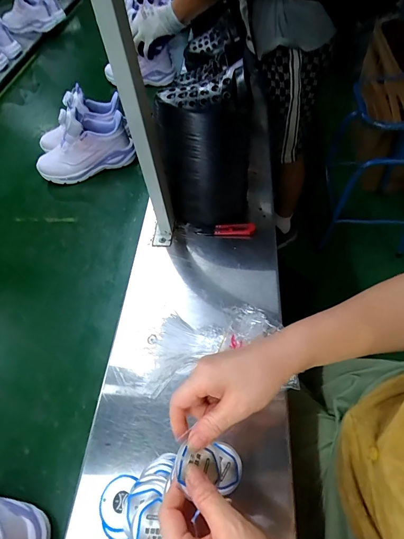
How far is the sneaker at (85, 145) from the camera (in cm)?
70.2
